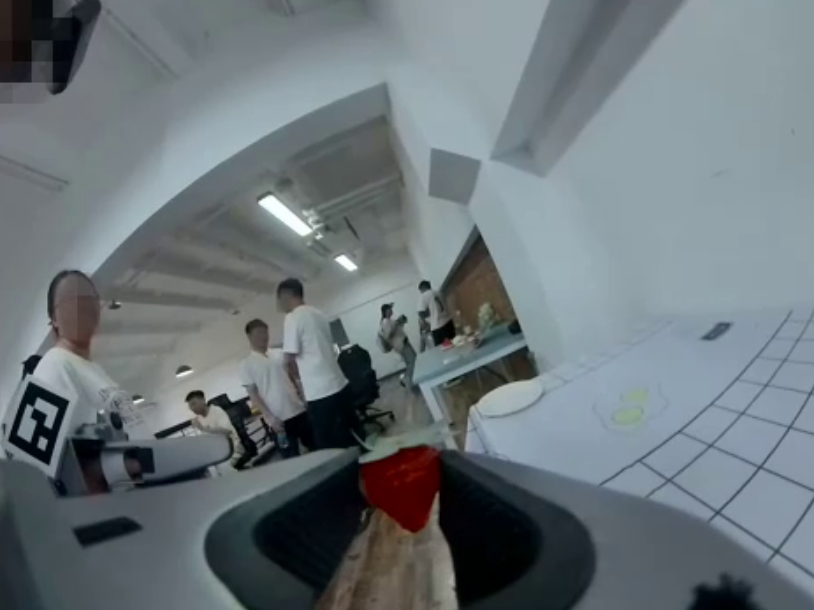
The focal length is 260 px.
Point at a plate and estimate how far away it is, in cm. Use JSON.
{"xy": [512, 398], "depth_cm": 56.8}
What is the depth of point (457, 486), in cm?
8.7
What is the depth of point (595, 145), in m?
0.584
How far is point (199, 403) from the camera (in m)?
2.264
